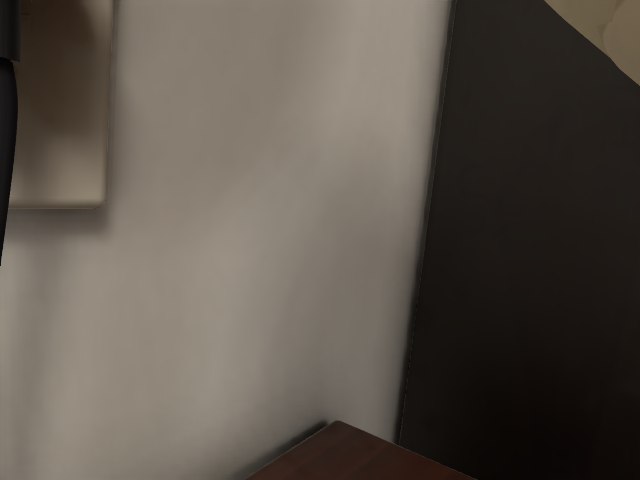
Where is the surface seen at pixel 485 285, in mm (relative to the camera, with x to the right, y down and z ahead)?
(100, 28, 300)

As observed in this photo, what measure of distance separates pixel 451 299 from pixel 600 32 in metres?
0.253

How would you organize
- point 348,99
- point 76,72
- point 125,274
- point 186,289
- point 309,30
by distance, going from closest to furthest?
point 76,72 → point 125,274 → point 186,289 → point 309,30 → point 348,99

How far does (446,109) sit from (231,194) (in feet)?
0.595

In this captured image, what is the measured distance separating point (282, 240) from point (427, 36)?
0.164 m

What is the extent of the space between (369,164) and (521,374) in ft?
0.505

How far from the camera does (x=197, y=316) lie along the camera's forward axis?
0.576 feet

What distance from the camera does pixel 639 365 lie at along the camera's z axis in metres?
0.256

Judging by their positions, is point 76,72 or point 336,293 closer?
point 76,72

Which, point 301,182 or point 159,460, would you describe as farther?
point 301,182

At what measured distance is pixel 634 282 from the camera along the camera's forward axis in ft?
0.838

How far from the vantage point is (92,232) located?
0.453 ft

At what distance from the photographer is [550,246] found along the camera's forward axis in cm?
27.8

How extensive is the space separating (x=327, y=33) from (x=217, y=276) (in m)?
0.114

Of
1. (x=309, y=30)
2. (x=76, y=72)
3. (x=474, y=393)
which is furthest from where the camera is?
(x=474, y=393)

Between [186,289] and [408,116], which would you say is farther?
[408,116]

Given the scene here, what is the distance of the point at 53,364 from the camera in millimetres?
135

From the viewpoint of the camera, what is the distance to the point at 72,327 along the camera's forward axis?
138 millimetres

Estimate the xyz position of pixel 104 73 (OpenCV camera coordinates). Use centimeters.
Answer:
(-5.5, -4.2, 12.5)

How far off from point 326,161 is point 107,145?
0.113m

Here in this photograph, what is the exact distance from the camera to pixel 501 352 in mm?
296

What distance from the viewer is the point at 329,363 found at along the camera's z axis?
0.256m

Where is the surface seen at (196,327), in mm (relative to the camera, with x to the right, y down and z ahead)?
(-44, 31, 176)
